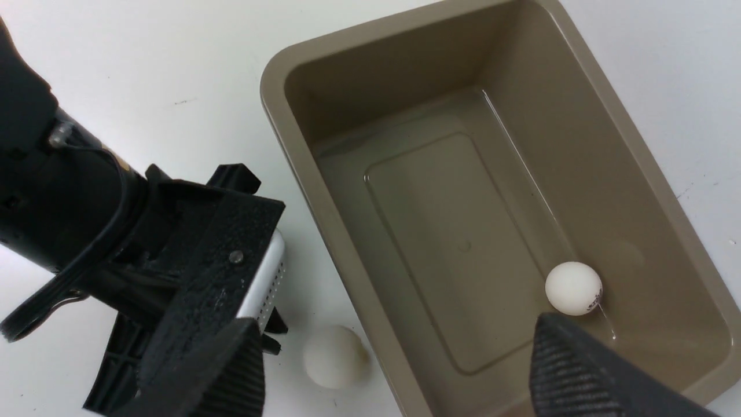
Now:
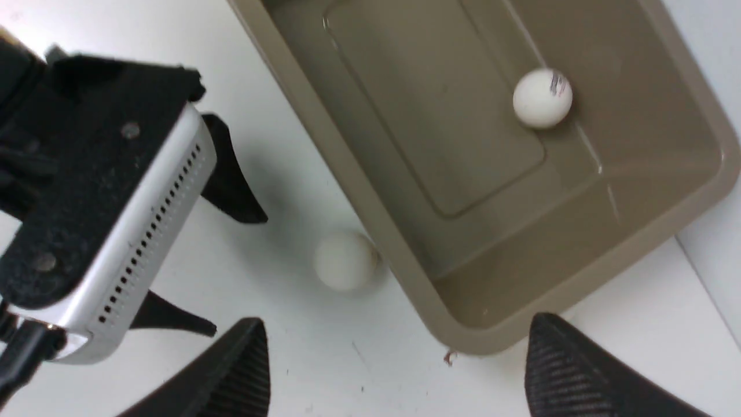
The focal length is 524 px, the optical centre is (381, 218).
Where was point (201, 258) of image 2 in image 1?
hidden
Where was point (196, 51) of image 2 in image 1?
hidden
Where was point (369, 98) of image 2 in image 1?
[399, 253]
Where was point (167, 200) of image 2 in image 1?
moved
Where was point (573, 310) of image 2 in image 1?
out of view
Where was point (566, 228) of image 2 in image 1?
hidden
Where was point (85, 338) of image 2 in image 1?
moved
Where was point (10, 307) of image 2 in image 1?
moved
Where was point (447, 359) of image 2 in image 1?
out of view
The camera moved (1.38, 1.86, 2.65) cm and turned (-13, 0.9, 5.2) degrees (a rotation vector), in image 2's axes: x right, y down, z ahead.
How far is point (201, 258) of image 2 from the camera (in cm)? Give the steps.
Match in image 1: hidden, so can't triangulate
Depth by eye ≈ 33.3 cm
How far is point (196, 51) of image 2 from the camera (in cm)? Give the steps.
Match in image 1: hidden, so can't triangulate
Depth by eye ≈ 34.5 cm
